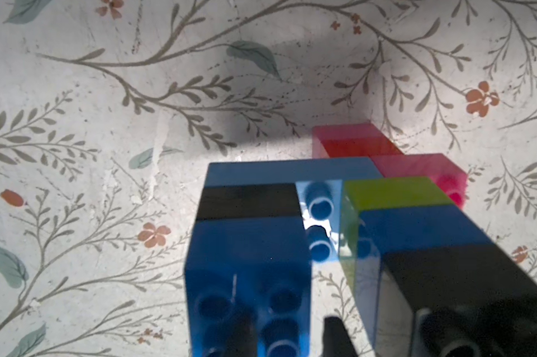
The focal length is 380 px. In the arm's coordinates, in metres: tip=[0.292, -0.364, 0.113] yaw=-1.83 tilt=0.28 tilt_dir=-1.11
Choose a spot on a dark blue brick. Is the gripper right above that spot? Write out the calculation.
Dark blue brick: at (250, 270)
Where the gripper would land: (298, 335)
Gap right in the image ≈ -0.012 m
Gap up in the image ≈ 0.019 m
Image right, in the arm's axes = (cos(yaw), sin(yaw)) = (cos(-1.83), sin(-1.83)) = (-0.256, -0.967)
Image up, in the arm's axes = (-sin(yaw), cos(yaw)) = (0.967, -0.256)
Move = gap right × image right + gap up × image up = -0.012 × (-0.256, -0.967) + 0.019 × (0.967, -0.256) = (0.021, 0.007) m
Target = tip + move = (0.292, -0.364) + (0.021, 0.007) = (0.313, -0.357) m
Distance to move = √(0.021² + 0.007²) = 0.022 m
Lined up (within 0.02 m)? 0.022 ≥ 0.02, so no
